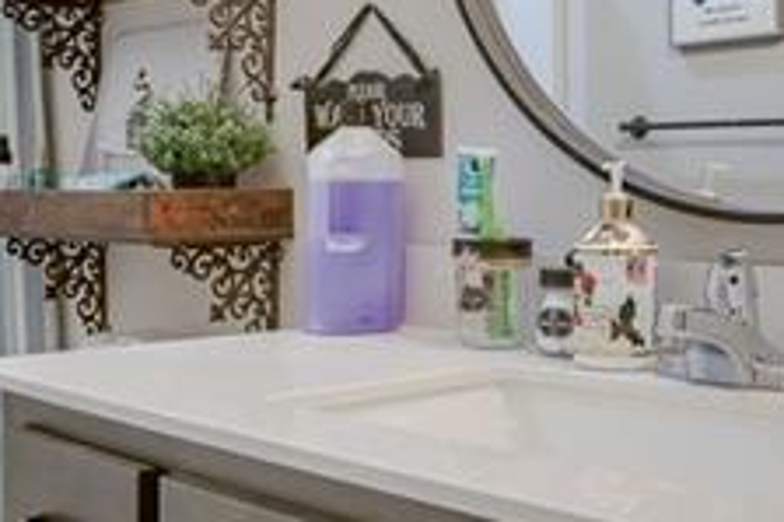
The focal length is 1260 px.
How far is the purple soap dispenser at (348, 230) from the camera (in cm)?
151.1
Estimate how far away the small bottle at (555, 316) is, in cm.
128.4
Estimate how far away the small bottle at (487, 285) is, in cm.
134.3
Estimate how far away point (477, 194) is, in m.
1.403
